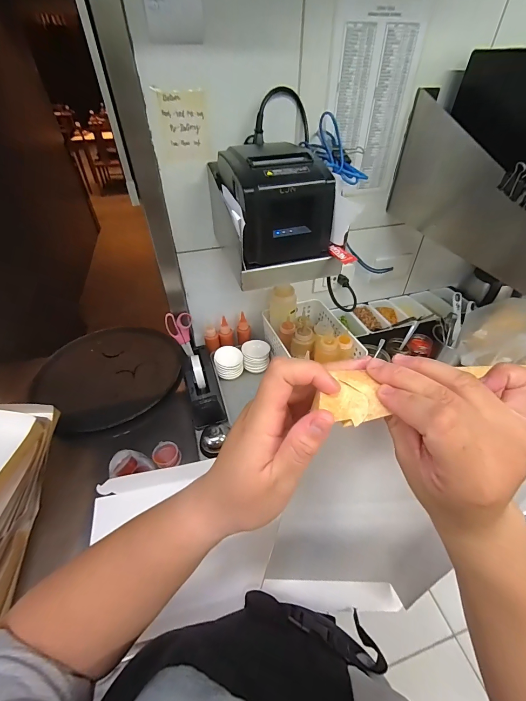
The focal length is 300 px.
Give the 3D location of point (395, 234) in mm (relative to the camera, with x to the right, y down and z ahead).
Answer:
(352, -309, 801)

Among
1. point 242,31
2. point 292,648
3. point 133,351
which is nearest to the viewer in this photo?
point 292,648

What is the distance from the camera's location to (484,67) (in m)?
0.549

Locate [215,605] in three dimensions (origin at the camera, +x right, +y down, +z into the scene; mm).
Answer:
(-77, 411, 484)

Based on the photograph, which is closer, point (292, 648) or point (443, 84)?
point (292, 648)

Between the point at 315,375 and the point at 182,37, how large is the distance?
0.579m

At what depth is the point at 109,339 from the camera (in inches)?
37.70

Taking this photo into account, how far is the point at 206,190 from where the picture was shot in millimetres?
603

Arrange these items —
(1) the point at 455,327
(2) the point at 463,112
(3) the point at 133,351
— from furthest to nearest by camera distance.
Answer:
(3) the point at 133,351
(1) the point at 455,327
(2) the point at 463,112

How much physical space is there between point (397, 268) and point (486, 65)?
1.432 ft

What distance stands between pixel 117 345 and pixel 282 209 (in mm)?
716

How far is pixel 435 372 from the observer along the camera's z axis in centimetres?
19.0

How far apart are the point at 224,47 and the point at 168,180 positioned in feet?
0.725

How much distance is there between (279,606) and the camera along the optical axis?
39.0cm

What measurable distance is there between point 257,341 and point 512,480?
0.694 m

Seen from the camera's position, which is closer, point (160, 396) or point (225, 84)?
point (225, 84)

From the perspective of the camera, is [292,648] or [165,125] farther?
[165,125]

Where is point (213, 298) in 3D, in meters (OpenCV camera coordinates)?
(-0.127, -0.133, 0.763)

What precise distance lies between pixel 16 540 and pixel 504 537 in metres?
0.695

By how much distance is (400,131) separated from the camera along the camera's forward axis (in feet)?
2.107

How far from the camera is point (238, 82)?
516 millimetres

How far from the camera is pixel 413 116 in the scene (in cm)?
62.9

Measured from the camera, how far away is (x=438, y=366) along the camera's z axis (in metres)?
0.192
